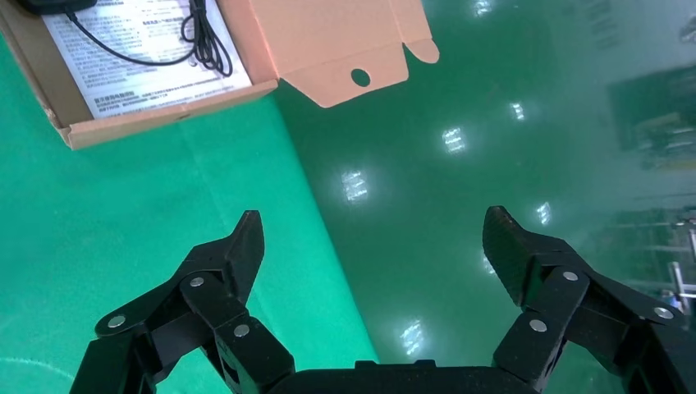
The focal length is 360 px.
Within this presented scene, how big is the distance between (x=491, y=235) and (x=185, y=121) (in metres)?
0.296

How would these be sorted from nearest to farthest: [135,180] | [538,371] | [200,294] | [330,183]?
[538,371], [200,294], [135,180], [330,183]

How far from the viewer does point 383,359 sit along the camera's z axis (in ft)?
1.483

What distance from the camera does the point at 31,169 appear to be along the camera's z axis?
10.46 inches

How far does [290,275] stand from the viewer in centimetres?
38.3

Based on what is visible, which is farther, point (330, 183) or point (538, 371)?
point (330, 183)

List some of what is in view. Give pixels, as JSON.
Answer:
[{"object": "box", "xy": [155, 119]}]

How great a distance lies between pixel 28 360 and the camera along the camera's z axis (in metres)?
0.257

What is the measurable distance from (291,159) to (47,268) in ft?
0.752

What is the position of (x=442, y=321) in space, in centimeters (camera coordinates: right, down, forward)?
(13.4, 17.5, 51.9)

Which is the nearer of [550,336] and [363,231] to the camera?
[550,336]

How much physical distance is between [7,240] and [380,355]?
0.381 m

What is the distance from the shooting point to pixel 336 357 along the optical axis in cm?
40.8

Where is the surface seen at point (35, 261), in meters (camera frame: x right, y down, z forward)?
(-0.234, 0.045, 0.263)

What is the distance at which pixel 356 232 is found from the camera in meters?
0.437

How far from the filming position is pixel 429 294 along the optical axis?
50.5cm

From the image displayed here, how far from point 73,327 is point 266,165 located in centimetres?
21.1

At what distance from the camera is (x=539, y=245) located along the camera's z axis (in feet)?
0.391
